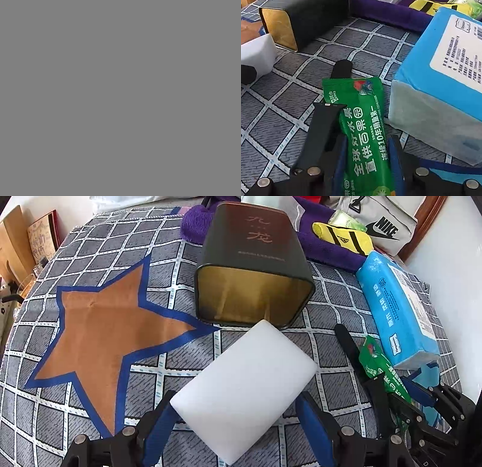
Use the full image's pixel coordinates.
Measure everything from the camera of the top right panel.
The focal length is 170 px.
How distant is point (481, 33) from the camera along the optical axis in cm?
13.3

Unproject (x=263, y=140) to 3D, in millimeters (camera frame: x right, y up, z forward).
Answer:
(-86, -37, 127)

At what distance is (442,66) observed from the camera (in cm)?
10.0

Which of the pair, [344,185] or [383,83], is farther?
[383,83]

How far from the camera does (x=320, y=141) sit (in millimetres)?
120

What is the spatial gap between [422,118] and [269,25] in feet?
0.729

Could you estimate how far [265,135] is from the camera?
0.130 m

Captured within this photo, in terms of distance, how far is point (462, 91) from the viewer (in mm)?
88

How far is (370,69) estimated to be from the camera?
0.587 ft

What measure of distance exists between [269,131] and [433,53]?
0.149 m

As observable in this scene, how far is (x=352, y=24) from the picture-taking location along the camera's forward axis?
23.8 cm

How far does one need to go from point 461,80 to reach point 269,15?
0.222 meters

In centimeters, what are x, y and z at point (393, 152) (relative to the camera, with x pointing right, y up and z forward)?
(2.0, -3.5, 10.3)

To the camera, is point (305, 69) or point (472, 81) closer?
point (472, 81)

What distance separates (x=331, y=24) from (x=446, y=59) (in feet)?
0.586

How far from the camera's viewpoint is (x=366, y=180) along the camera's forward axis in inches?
4.13

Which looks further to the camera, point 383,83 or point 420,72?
point 383,83

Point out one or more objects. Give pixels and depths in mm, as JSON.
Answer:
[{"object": "small light green packet", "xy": [478, 9], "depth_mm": 226}, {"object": "black strap", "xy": [321, 129], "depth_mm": 125}, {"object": "long green snack packet", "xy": [364, 143], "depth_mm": 120}]
